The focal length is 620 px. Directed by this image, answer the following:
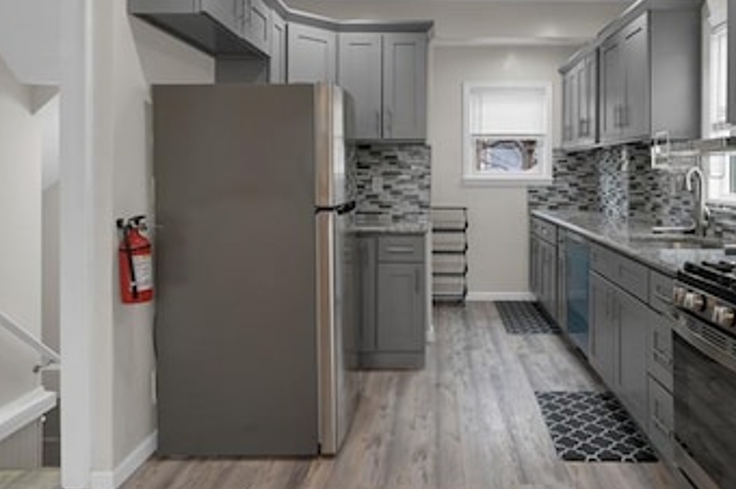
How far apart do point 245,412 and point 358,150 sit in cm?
278

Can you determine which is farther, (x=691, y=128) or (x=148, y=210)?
(x=691, y=128)

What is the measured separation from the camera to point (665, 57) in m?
3.76

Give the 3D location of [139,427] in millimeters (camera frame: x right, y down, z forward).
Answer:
(-1040, 826, 3152)

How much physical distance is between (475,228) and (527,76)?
1.66 m

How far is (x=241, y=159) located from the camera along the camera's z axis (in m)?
3.04

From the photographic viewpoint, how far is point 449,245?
6302 mm

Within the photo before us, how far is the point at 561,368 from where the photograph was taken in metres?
4.26

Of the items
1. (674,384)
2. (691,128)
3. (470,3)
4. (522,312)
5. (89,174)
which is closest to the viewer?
(674,384)

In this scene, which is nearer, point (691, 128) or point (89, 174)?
point (89, 174)

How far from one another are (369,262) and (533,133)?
2.87 metres

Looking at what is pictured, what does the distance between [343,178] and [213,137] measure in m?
0.68

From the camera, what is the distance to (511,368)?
4299 mm

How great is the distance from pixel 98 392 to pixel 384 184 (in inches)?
119

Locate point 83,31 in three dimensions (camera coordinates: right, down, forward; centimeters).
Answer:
(-120, -92, 270)

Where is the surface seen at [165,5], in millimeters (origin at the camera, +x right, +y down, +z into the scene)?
(-925, -1112, 2864)

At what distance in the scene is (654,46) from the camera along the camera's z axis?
12.3 feet

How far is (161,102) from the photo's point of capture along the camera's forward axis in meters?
3.07

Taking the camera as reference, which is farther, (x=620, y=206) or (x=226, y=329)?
(x=620, y=206)

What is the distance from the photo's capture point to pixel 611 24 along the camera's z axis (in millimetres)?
4326

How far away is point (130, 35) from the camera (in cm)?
292

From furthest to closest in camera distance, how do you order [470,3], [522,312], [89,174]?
[522,312] > [470,3] > [89,174]

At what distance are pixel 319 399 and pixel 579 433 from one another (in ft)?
4.37
